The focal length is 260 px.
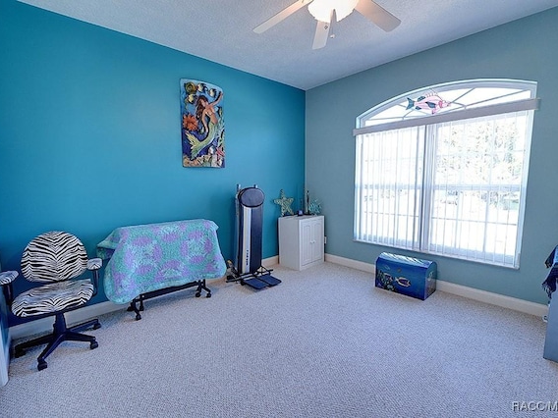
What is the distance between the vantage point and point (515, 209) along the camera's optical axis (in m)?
2.68

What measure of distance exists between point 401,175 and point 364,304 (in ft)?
5.71

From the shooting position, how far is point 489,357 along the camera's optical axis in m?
1.99

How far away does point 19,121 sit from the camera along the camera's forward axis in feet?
6.91

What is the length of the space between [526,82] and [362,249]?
2.51m

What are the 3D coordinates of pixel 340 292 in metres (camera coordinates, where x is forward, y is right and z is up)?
(3.13, 0.73, -1.00)

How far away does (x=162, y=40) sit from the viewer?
8.97 feet

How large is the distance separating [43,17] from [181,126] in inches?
55.3

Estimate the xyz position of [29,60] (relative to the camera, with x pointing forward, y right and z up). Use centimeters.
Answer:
(212, -211, 126)

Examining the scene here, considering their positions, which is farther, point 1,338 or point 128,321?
point 128,321

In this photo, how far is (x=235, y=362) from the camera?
6.24ft

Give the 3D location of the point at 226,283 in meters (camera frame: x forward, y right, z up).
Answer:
(3.43, -0.70, -0.99)

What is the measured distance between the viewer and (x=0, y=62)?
6.57ft

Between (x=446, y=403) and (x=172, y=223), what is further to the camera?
(x=172, y=223)

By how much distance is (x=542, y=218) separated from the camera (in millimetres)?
2524

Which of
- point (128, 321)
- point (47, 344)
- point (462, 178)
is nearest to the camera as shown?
point (47, 344)

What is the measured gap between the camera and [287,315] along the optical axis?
102 inches

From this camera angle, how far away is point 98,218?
8.34 ft

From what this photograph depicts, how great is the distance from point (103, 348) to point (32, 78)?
235cm

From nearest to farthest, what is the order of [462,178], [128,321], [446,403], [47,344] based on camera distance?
[446,403] → [47,344] → [128,321] → [462,178]

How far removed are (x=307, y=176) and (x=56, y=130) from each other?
3.38 meters

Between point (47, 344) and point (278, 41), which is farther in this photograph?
point (278, 41)

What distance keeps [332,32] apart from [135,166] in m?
2.40
